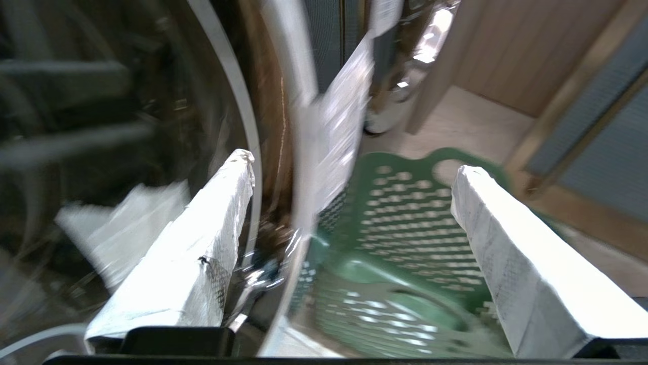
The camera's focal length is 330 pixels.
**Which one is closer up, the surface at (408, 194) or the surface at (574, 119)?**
surface at (408, 194)

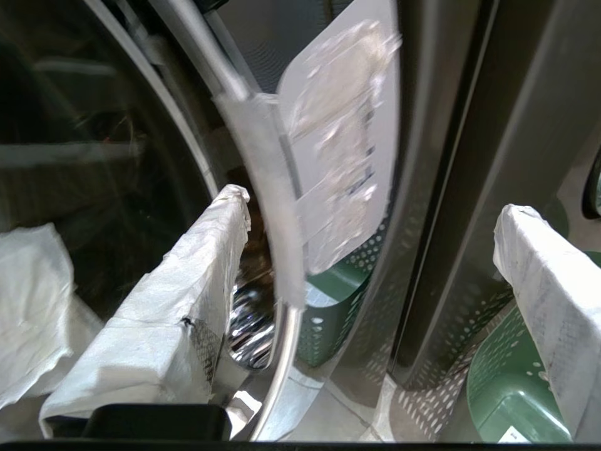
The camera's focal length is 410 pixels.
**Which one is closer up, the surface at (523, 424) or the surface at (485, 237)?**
surface at (485, 237)

